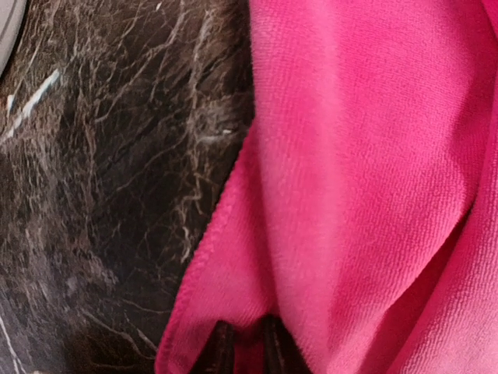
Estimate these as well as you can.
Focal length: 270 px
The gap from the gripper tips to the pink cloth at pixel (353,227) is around fifty-five millimetres.
